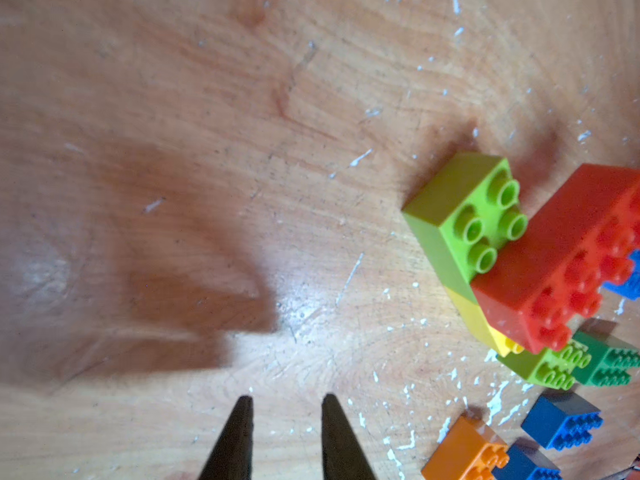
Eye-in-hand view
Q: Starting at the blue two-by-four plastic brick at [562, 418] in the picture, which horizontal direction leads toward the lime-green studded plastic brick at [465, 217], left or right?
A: left
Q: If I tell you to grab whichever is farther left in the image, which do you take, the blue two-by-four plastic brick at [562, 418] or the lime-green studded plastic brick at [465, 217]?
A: the lime-green studded plastic brick
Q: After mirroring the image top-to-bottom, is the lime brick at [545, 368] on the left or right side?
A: right
